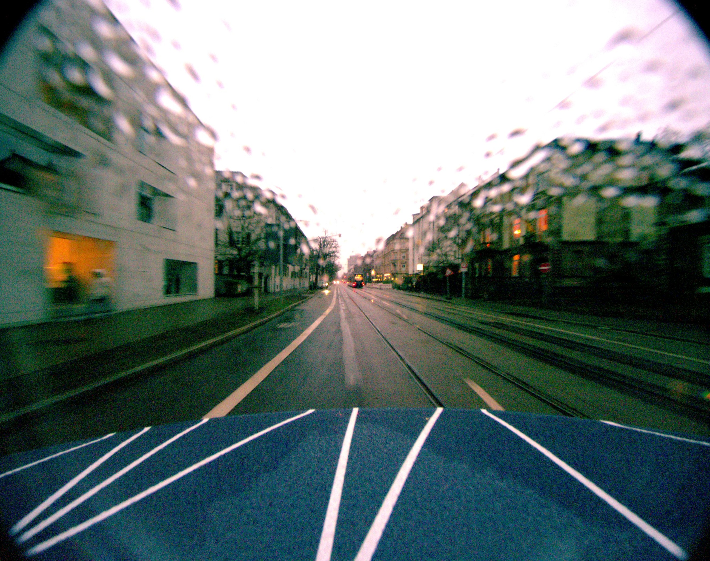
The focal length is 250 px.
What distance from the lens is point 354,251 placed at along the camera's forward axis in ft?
114

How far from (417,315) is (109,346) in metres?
10.9

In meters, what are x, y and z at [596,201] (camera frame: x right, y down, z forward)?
(20.24, -6.88, 20.99)

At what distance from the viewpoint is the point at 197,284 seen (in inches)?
662

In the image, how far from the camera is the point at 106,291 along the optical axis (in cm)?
880

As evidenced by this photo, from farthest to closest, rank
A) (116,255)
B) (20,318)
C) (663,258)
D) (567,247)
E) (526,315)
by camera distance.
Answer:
(567,247), (663,258), (526,315), (116,255), (20,318)

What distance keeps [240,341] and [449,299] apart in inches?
779

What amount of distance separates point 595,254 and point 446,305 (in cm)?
1427

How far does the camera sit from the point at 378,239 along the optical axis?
4675 centimetres

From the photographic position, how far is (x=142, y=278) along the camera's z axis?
12.1 meters

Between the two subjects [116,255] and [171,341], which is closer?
[171,341]

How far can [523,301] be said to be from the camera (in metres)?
19.7

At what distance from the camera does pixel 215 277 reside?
749 inches

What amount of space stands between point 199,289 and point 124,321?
25.6 ft

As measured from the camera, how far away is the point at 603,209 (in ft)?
68.6

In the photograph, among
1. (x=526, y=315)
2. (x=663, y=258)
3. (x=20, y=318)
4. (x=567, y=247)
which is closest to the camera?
(x=20, y=318)

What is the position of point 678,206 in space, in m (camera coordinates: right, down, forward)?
(17.96, -4.26, 13.89)

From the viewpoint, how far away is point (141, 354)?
569 cm

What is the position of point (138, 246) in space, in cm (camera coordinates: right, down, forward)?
(-1039, -177, 1187)

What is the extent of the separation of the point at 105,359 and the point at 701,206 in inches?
993

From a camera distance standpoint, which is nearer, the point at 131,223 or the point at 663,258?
the point at 131,223

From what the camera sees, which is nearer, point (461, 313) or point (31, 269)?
point (31, 269)

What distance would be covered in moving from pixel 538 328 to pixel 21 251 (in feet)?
56.3
